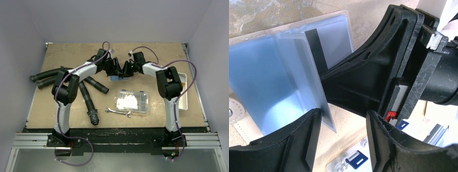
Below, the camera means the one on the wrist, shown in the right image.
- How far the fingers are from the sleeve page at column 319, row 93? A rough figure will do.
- Looks like 3 centimetres.
